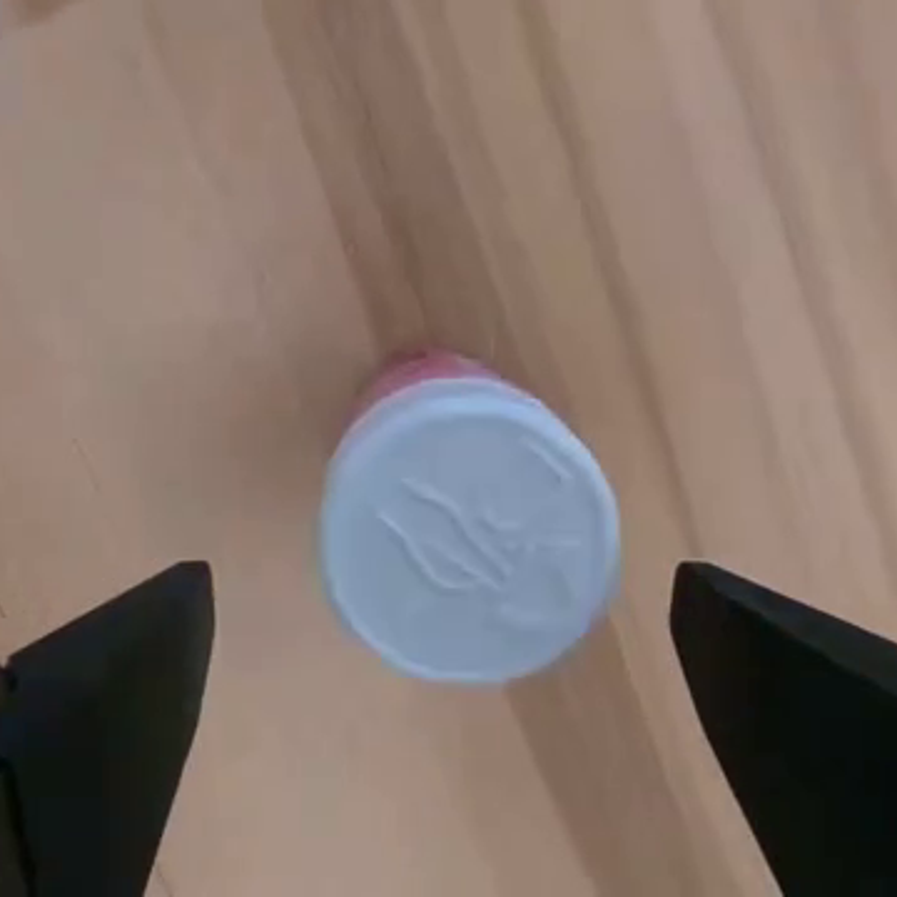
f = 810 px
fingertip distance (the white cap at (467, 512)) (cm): 1.5
